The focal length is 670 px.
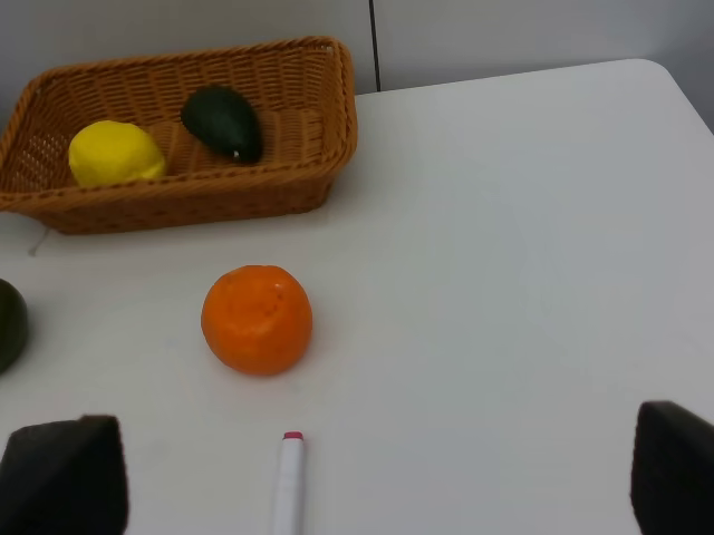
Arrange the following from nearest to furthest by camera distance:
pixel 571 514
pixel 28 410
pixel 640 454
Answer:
pixel 640 454
pixel 571 514
pixel 28 410

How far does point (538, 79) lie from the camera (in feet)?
2.132

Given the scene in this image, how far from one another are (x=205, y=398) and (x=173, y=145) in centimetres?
29.0

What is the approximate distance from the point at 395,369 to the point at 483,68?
0.372 meters

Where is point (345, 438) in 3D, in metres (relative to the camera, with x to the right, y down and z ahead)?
(-0.006, 0.103, 0.418)

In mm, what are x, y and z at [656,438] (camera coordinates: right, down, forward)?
(49, 27, 110)

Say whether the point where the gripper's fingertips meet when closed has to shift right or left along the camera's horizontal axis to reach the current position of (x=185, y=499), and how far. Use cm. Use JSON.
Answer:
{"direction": "left", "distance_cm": 10.5}

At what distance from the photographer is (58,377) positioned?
475mm

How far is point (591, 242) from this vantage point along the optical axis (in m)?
0.503

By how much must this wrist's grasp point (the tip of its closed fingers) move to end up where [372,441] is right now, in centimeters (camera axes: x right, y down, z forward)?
(0.6, 7.4, 29.4)

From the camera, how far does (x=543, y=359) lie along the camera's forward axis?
0.439m

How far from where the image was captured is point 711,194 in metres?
0.522

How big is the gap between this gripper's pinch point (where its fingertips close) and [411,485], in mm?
290

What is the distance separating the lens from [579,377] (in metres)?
0.428

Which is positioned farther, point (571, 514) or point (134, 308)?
point (134, 308)

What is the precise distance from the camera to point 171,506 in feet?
1.315

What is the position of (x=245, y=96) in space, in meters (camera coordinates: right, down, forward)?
(-0.104, -0.168, 0.644)

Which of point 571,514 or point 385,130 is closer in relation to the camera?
point 571,514

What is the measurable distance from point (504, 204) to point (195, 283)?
0.252 meters

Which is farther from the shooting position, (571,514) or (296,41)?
(296,41)

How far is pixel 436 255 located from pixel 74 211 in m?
0.285

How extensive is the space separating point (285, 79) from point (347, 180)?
13.0cm

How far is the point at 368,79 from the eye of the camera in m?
0.692

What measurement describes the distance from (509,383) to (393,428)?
0.080m

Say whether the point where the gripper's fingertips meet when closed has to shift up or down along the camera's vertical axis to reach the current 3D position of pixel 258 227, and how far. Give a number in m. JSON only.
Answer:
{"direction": "up", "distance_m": 0.067}

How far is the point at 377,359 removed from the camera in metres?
0.454

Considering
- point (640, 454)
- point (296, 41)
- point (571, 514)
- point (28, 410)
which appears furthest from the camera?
point (296, 41)
